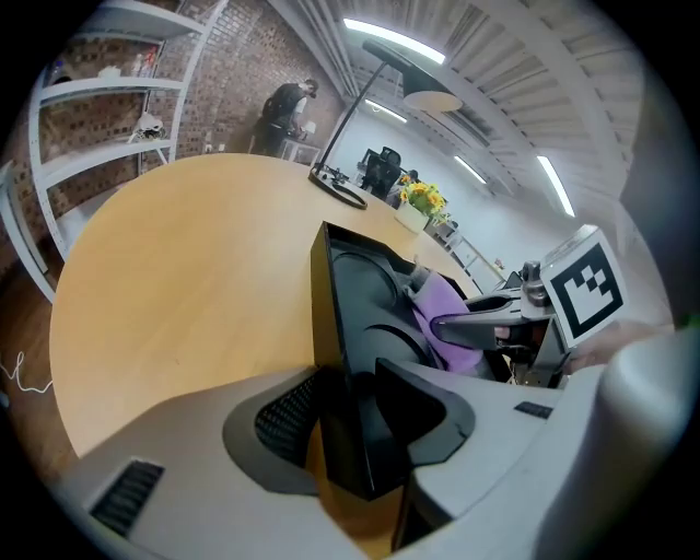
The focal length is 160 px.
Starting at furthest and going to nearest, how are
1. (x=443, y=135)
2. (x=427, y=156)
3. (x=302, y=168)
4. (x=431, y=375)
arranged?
(x=427, y=156) > (x=443, y=135) > (x=302, y=168) > (x=431, y=375)

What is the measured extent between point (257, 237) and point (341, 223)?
0.187 m

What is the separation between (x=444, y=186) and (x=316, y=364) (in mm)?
5546

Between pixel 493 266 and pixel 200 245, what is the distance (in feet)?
13.168

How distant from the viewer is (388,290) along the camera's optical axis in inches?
7.06

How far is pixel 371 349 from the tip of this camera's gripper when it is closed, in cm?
2.4

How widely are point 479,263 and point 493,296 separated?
446.7 centimetres

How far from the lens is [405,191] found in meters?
0.562

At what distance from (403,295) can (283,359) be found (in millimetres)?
138

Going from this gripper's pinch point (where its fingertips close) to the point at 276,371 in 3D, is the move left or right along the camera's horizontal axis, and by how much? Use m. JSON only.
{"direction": "left", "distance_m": 0.060}

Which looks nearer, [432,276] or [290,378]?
[290,378]

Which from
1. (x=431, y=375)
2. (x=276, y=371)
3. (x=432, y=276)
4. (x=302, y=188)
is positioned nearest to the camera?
(x=431, y=375)

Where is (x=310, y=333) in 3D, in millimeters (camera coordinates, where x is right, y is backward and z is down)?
(-35, -135, 48)

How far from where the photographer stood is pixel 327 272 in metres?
0.138

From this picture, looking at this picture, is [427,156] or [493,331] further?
[427,156]

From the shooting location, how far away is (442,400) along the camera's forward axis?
0.056 m

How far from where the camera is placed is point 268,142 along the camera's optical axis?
173.8cm

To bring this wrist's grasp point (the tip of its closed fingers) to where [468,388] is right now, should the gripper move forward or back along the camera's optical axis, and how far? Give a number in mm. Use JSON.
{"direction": "back", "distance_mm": 49}

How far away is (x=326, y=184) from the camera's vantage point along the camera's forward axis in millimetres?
433

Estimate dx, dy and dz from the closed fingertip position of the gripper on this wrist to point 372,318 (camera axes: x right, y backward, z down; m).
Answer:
(0.012, -0.037, -0.016)

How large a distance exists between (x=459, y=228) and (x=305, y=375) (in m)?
5.818

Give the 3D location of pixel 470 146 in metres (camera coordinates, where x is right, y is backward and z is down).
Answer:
(2.852, -2.783, -3.133)

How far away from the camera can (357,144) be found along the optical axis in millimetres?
3975

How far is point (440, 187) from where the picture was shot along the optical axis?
4128mm

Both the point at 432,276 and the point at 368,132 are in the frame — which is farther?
the point at 368,132

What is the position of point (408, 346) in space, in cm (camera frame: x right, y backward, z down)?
(5.5, -14.6, 6.5)

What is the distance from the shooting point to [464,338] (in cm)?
13.9
